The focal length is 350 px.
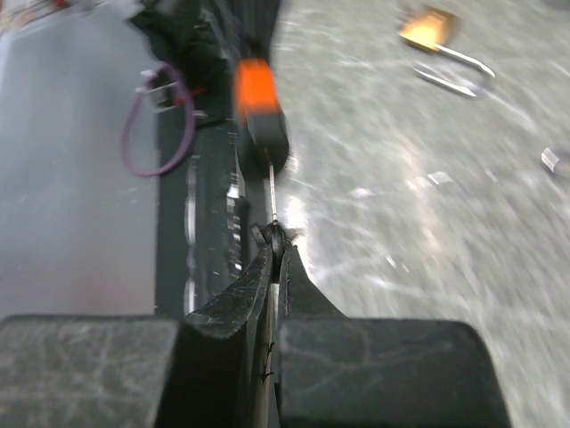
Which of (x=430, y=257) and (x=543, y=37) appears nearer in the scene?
(x=430, y=257)

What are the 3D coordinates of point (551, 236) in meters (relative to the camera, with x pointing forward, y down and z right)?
(0.340, 0.024, 0.256)

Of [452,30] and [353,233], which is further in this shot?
[452,30]

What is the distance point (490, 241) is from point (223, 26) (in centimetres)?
31.8

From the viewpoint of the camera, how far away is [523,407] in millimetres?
303

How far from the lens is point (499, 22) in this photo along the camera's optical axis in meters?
0.433

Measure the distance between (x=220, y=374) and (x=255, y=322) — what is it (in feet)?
0.076

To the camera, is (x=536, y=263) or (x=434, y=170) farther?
(x=434, y=170)

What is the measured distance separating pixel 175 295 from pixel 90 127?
1.130 ft

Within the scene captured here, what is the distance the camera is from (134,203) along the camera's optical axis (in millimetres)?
495

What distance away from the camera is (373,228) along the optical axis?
39.3cm

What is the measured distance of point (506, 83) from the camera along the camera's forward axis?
405 mm

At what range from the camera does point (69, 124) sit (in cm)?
59.6

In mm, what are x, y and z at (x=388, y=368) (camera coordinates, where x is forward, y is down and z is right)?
(31, 14, 9)

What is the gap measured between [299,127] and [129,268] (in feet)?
0.963

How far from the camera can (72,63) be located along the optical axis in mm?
653

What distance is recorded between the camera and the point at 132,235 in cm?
47.8

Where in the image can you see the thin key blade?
(272,192)
